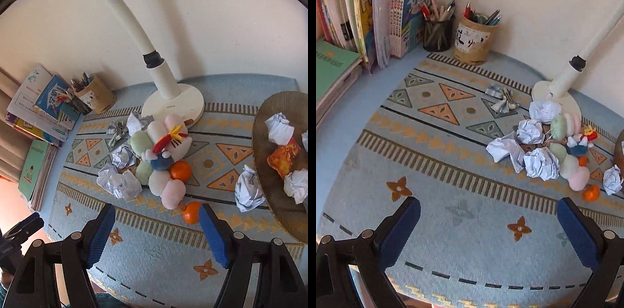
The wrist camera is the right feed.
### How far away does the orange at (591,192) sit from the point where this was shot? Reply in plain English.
Along the camera's viewing axis, the orange at (591,192) is 0.27 m out.

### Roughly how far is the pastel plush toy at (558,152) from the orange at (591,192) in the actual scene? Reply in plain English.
Between the pastel plush toy at (558,152) and the orange at (591,192), the distance is 0.11 m.

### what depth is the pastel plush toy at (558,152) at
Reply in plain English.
From the viewpoint of this photo, the pastel plush toy at (558,152) is 0.29 m away.

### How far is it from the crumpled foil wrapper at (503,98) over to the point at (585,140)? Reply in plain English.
The actual distance between the crumpled foil wrapper at (503,98) and the point at (585,140) is close to 0.19 m.

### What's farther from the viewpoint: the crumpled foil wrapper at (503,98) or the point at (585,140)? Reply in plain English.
Given the crumpled foil wrapper at (503,98) and the point at (585,140), the farther one from the lens is the crumpled foil wrapper at (503,98).

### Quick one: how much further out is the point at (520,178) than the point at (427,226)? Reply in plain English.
From the viewpoint, the point at (520,178) is farther than the point at (427,226) by approximately 0.06 m.

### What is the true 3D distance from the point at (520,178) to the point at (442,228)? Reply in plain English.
As the crow flies, the point at (520,178) to the point at (442,228) is 0.16 m.

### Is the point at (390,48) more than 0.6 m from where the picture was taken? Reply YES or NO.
NO.

